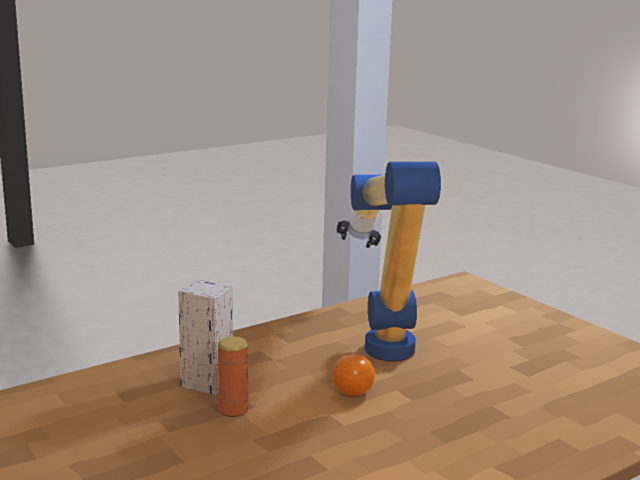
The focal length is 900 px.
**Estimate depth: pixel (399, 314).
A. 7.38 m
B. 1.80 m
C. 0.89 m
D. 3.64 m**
B.

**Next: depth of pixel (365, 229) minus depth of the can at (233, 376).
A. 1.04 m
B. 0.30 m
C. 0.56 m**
C.

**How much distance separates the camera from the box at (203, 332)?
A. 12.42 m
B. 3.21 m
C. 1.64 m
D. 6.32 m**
C.

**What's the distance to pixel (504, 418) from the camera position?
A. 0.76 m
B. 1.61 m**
B.

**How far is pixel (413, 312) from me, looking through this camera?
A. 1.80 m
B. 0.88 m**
A.

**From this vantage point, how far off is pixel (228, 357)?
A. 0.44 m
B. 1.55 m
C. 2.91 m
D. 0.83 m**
B.

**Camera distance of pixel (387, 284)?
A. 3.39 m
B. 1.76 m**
B.

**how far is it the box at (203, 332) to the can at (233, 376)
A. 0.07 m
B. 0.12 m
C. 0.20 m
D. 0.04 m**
B.

